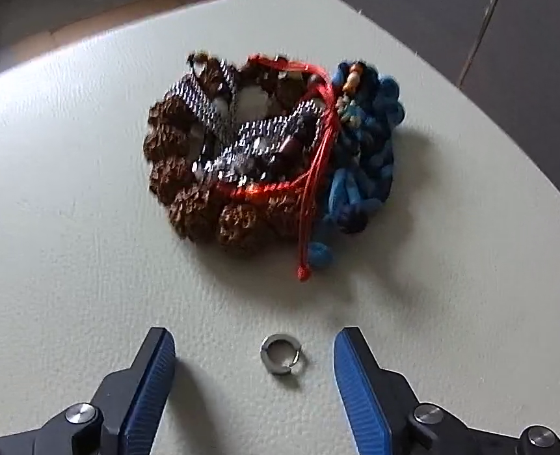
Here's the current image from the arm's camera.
1. Let me know whether the white table at (21, 236) is farther from the camera than 190 mm. (Use unknown if it's out of view.)
No
2. What's the depth to pixel (48, 422)? Use a full sentence.
The estimated depth of pixel (48, 422) from the camera is 69 mm.
3. Looking at this photo, what's the depth of pixel (34, 445)? Use a full sentence.
The image puts pixel (34, 445) at a depth of 61 mm.
